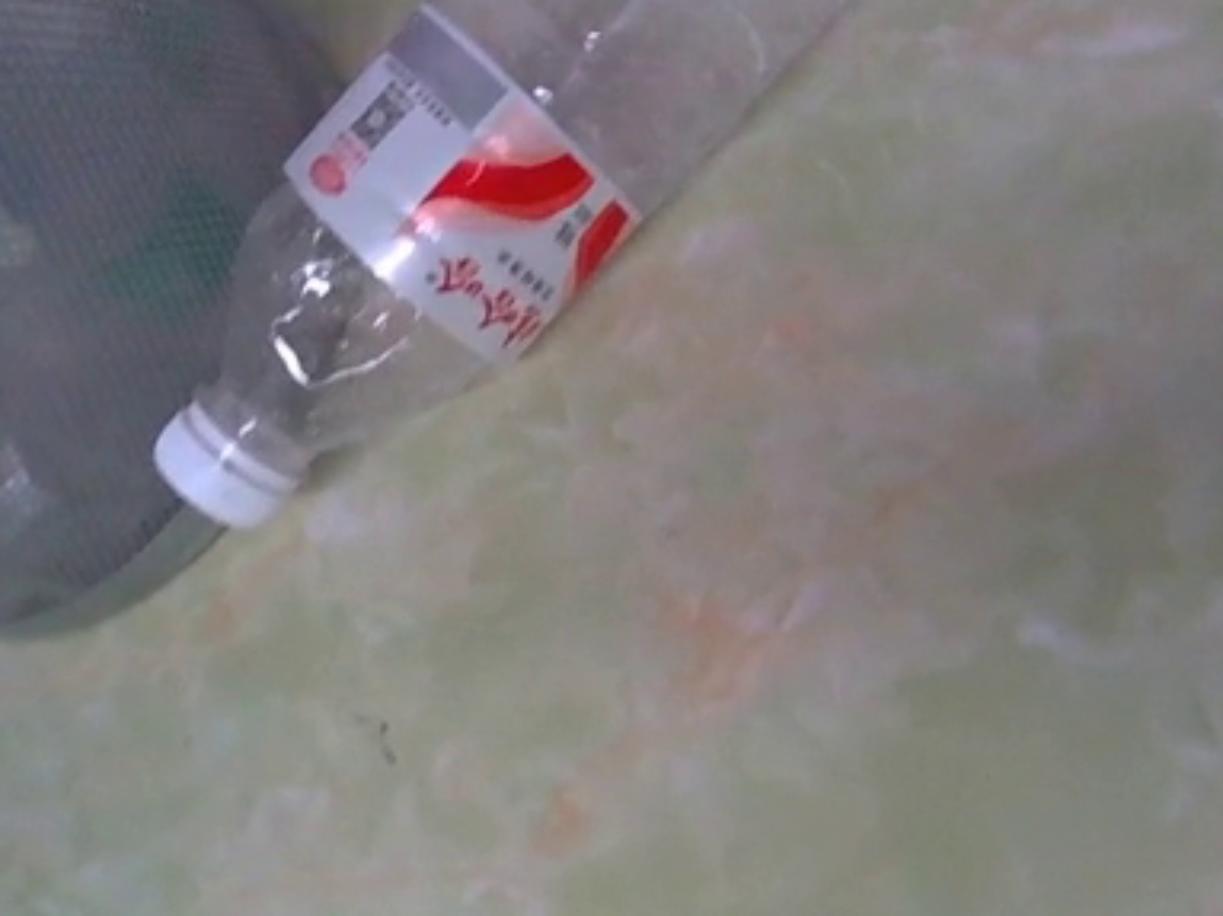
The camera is 23.5 cm above the floor.
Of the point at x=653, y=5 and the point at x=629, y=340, the point at x=629, y=340 is lower.
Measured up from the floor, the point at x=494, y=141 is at 5.6 cm.
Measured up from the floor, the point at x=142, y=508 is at 2.3 cm.
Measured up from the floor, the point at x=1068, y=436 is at 0.0 cm.
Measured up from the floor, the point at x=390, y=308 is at 4.9 cm.
